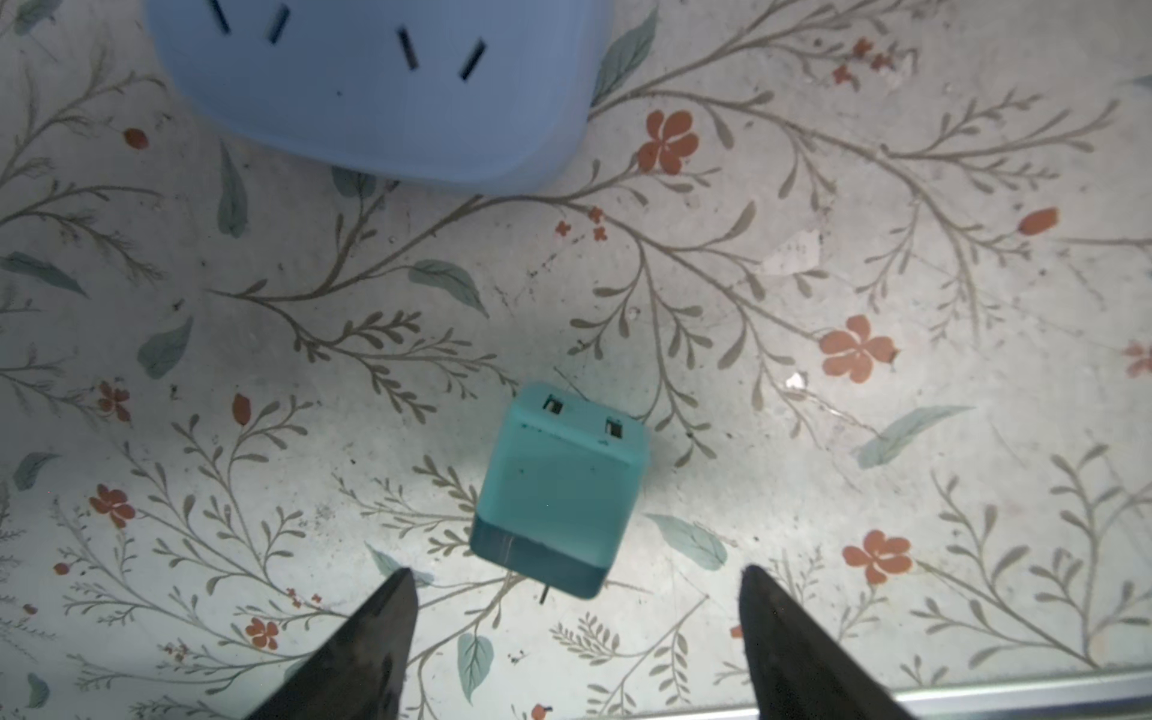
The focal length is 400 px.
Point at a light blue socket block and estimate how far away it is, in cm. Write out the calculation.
Location: (566, 473)
Edge pixels: (489, 463), (629, 515)
Span in the image = √((629 - 489)² + (515 - 463)²) = 149 px
Real span ≈ 3.9 cm
Distance = focal length × real span / span in the image = 400 × 3.9 / 149 = 10.5 cm
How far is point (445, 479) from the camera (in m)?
0.141
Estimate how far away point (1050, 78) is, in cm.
9.2
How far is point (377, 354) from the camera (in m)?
0.133
